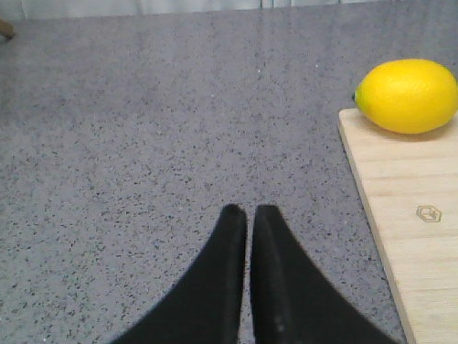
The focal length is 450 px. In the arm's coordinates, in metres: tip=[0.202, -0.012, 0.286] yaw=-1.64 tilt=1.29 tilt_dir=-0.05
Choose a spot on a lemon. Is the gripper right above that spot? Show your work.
Lemon: pixel (410, 96)
Where the gripper would land: below the picture
Gap right in the picture ≈ 0.128 m
Gap up in the picture ≈ 0.229 m
Picture right, in the arm's axes = (cos(yaw), sin(yaw)) = (cos(-1.64), sin(-1.64)) = (-0.069, -0.998)
Picture up, in the arm's axes = (-sin(yaw), cos(yaw)) = (0.998, -0.069)
Move = gap right · picture right + gap up · picture up = 0.128 · (-0.069, -0.998) + 0.229 · (0.998, -0.069) = (0.220, -0.144) m
New position = tip + move = (0.202, -0.012) + (0.220, -0.144) = (0.422, -0.156) m
Length of the move = √(0.220² + (-0.144)²) = 0.263 m
Lined up (within 0.02 m)? 0.263 ≥ 0.02, so no
